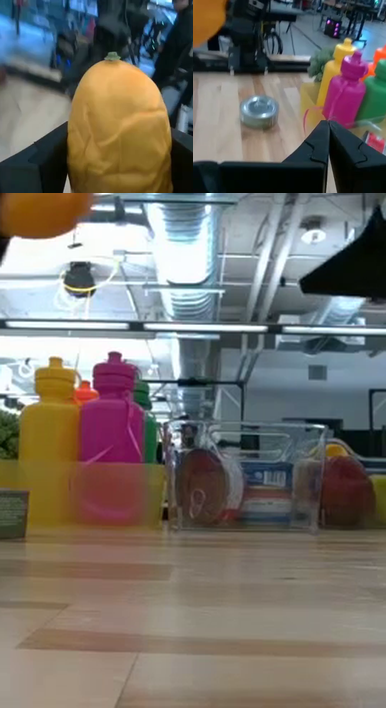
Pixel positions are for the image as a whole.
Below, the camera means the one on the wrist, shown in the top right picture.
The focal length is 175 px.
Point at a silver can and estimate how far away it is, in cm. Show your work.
Location: (259, 111)
Opposite edges: (240, 110), (277, 112)
Apparent size = √((277 - 240)² + (112 - 110)²) = 37 px
True size ≈ 8.0 cm
Depth = focal length × true size / apparent size = 175 × 8.0 / 37 = 37.8 cm
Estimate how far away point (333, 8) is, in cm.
520.0
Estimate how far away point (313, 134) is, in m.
0.083
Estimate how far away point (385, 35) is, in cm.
581.1
